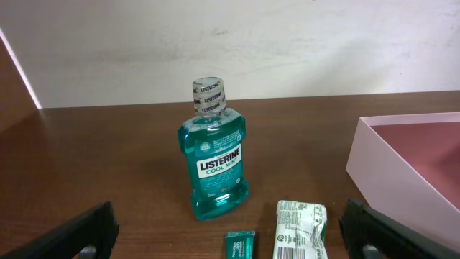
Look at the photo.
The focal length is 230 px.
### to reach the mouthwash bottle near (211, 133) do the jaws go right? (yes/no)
No

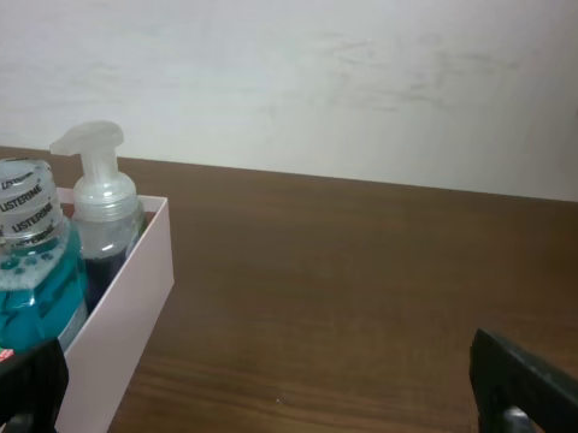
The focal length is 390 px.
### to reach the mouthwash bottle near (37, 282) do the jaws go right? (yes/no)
No

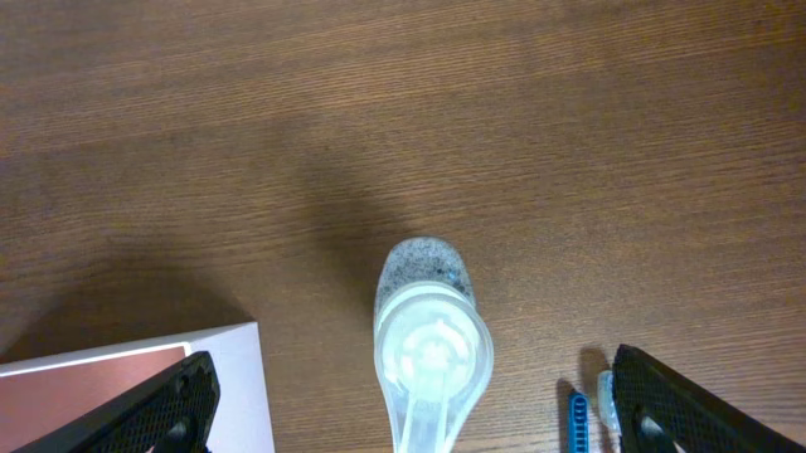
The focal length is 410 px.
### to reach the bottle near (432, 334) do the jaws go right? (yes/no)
Yes

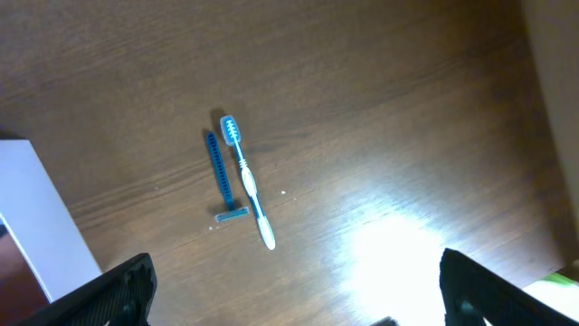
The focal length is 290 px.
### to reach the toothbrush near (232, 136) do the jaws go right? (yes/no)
No

